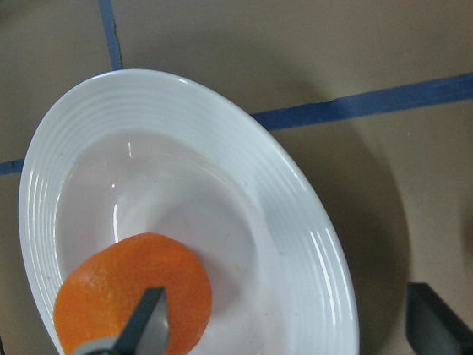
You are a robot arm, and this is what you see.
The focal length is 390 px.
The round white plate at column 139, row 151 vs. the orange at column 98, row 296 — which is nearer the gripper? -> orange
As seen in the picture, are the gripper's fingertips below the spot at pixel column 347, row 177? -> yes
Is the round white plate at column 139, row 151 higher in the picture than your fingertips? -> yes
